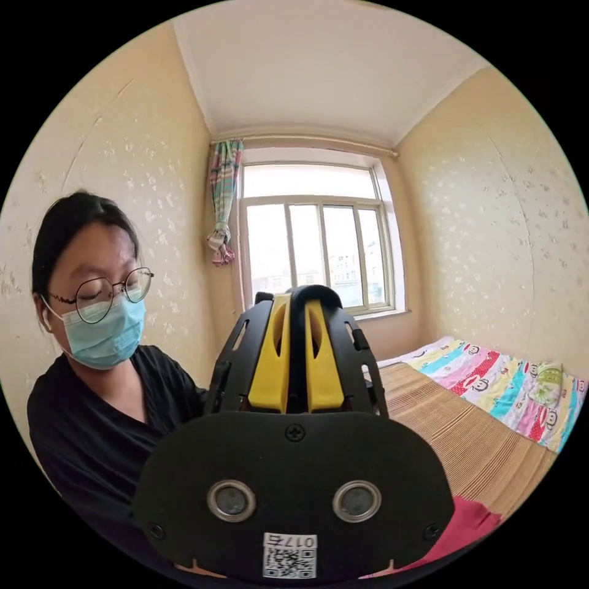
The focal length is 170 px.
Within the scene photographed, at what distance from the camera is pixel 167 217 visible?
85.1 centimetres

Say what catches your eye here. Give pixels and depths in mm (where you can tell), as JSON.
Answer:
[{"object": "tied-back patterned curtain", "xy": [222, 197], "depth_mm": 1323}, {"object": "white-framed window", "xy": [313, 245]}]

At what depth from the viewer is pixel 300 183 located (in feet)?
5.663

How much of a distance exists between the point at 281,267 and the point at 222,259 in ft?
2.029

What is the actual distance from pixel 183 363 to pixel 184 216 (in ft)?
3.523

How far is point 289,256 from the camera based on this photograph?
178.1 cm

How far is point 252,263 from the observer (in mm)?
1751

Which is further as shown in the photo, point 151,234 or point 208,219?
point 208,219

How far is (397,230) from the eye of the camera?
1.634 m

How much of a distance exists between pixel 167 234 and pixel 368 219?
79.61 inches

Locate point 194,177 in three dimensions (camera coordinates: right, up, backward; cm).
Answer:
(-87.5, 109.4, -113.8)

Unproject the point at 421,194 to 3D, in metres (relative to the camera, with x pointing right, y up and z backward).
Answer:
(1.423, 1.187, -1.378)

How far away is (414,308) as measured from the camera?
168.3 centimetres

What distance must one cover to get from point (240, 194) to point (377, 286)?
1888 millimetres

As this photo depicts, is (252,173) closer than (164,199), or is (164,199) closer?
(164,199)

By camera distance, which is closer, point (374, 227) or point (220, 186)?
point (220, 186)

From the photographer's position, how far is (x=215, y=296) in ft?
5.112

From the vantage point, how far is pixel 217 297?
1.560m
